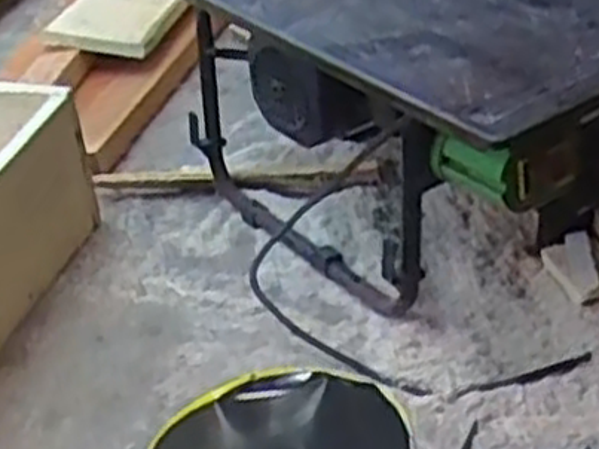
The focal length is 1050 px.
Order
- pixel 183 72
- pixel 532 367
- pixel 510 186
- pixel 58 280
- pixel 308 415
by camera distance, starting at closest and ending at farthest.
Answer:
pixel 308 415 < pixel 510 186 < pixel 532 367 < pixel 58 280 < pixel 183 72

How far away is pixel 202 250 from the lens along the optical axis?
0.982m

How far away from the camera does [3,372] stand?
2.832 ft

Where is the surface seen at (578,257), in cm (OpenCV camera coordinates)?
(22.9, 2.8, 89.0)

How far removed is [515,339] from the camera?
84.9 cm

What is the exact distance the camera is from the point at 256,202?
1013 mm

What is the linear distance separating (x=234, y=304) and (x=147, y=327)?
7.8 cm

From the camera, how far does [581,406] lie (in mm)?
793

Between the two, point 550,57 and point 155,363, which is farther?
point 155,363

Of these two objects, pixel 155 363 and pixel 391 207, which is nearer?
pixel 155 363

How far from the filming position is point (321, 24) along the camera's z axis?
800 mm

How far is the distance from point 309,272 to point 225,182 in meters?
0.138

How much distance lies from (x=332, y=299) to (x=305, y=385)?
277 millimetres

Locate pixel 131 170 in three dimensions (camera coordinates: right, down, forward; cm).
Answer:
(-18.2, -5.9, 113.0)

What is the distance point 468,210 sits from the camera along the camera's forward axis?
3.238 ft

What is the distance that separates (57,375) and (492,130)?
1.349 feet

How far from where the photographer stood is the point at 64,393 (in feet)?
2.750

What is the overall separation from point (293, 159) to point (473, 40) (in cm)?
31.7

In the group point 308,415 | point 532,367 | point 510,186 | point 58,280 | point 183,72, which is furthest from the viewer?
point 183,72

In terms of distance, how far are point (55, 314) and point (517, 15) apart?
1.517ft

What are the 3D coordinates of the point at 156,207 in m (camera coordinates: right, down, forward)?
(-0.143, -0.017, 1.049)

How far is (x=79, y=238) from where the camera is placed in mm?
990

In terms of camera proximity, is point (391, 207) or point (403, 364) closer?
point (403, 364)
